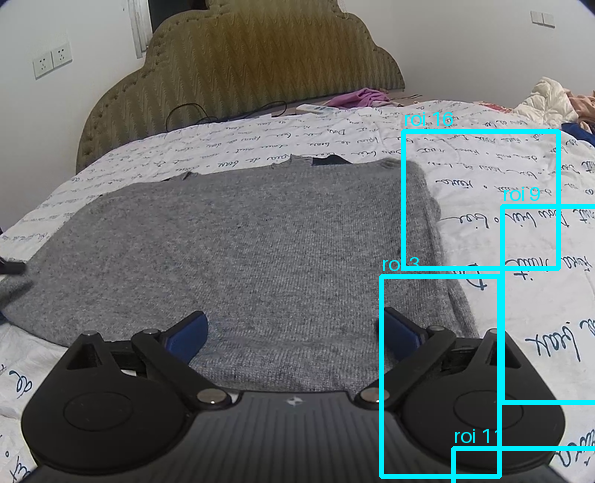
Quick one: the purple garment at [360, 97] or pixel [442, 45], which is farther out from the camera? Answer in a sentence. As for pixel [442, 45] and the purple garment at [360, 97], the farther away is pixel [442, 45].
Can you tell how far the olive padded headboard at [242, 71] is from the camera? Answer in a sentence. The camera is separated from the olive padded headboard at [242, 71] by 41.4 inches.
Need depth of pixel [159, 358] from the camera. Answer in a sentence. The range from the camera to pixel [159, 358] is 2.6 inches.
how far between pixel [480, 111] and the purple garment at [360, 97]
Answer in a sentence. Measured in 3D, the distance from pixel [480, 111] to the purple garment at [360, 97] is 20.4 inches.
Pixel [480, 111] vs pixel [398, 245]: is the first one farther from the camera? Yep
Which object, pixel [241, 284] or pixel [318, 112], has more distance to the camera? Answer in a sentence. Measured from the camera, the farther of pixel [241, 284] and pixel [318, 112] is pixel [318, 112].
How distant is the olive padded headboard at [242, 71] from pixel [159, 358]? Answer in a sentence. The actual distance between pixel [159, 358] and the olive padded headboard at [242, 71] is close to 51.2 inches.
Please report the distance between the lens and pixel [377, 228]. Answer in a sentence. The distance from the camera to pixel [377, 228] is 7.7 inches.
